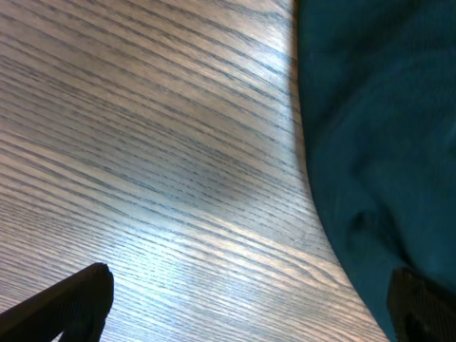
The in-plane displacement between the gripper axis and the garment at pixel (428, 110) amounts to 0.106 m to the right and 0.025 m up.
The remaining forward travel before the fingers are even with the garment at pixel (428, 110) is 0.108 m.
